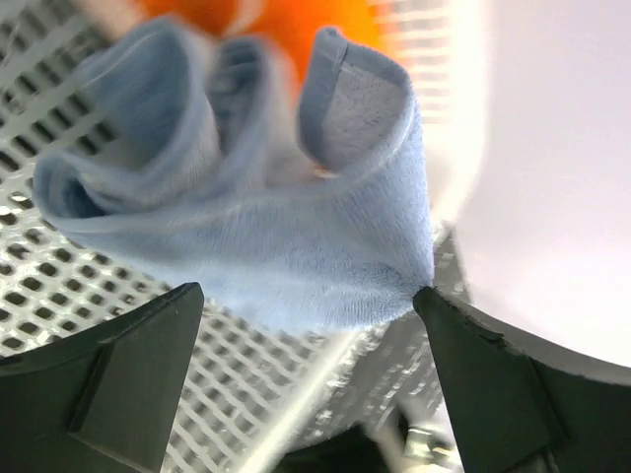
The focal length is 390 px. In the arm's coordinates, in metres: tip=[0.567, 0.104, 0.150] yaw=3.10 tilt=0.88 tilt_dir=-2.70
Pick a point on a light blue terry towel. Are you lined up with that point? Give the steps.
Light blue terry towel: pixel (209, 197)
Where the gripper would land, going straight down: (311, 289)
Gap right in the image ≈ -0.022 m
Gap up in the image ≈ 0.036 m
Image right, in the arm's axes = (cos(yaw), sin(yaw)) = (cos(3.10), sin(3.10)) = (-0.999, 0.042)
Image up, in the arm's axes = (-sin(yaw), cos(yaw)) = (-0.042, -0.999)
Move = gap right * image right + gap up * image up = -0.022 * (-0.999, 0.042) + 0.036 * (-0.042, -0.999) = (0.020, -0.037) m
Target = tip + move = (0.567, 0.104) + (0.020, -0.037) = (0.587, 0.067) m
Distance to move = sqrt(0.020^2 + (-0.037)^2) = 0.042 m
Lined up (within 0.02 m)? 0.042 >= 0.02, so no
